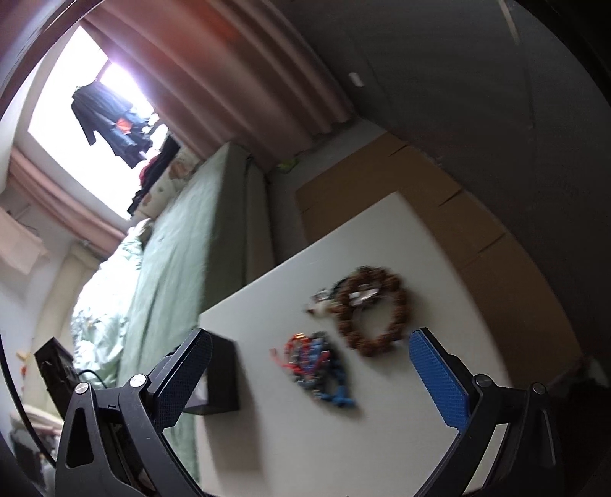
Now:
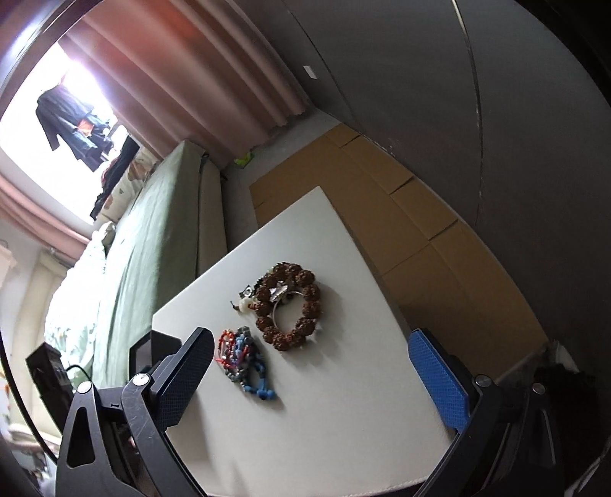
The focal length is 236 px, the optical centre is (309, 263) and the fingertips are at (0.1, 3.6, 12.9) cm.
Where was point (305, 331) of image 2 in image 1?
[394, 336]
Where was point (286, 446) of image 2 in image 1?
[362, 456]
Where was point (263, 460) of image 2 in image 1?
[332, 471]
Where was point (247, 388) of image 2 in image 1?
[323, 396]
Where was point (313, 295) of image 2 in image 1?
[403, 299]
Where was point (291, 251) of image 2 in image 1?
[372, 255]
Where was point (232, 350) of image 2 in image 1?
[305, 356]
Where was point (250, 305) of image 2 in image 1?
[331, 309]
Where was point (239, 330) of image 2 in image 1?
[315, 335]
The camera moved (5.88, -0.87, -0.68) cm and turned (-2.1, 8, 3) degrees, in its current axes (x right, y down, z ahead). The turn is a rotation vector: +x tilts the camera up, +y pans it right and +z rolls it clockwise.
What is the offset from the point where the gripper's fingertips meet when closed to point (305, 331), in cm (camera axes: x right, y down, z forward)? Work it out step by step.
Match in image 1: (394, 336)
Lens distortion: too large to triangulate
Depth by eye ≈ 21.7 cm
Right of the camera ≈ -0.4 cm
Down from the camera ≈ 6.4 cm
From the fingertips = (right, down, depth) - fingertips = (-0.4, 6.4, 21.7) - (0.1, 3.6, 12.9) = (-0.5, 2.8, 8.8) cm
Between the fingers? no
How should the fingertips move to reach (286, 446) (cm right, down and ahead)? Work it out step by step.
Match in image 1: (362, 456)
Lens distortion: too large to triangulate
Depth by eye ≈ 18.5 cm
Right of the camera ≈ -2.3 cm
Down from the camera ≈ 18.5 cm
From the fingertips = (right, down, depth) - fingertips = (-2.3, 18.5, 18.5) - (0.1, 3.6, 12.9) = (-2.4, 14.9, 5.6) cm
Between the fingers? no
